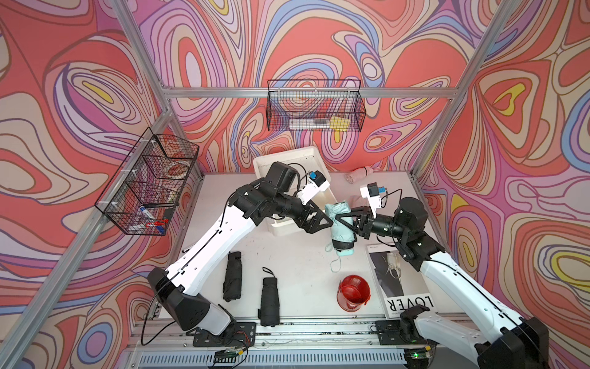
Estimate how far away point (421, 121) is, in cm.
103.8
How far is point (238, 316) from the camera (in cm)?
80.3
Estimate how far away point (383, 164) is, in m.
1.245
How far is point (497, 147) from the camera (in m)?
0.747
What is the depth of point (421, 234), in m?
0.600
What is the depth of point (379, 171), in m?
1.261
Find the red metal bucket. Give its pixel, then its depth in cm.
(354, 291), 82.1 cm
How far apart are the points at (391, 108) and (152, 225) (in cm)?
101.9
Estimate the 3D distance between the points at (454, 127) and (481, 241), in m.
0.483
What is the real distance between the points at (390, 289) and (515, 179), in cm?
52.5
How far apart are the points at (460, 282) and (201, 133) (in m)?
1.105
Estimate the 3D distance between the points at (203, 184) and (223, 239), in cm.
84.3
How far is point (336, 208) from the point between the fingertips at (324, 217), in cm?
4.6
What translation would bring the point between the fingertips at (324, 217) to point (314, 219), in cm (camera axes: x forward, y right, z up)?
-9.0, -3.8, 0.5
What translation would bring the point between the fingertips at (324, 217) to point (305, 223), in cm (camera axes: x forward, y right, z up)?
-8.2, -5.9, -0.7
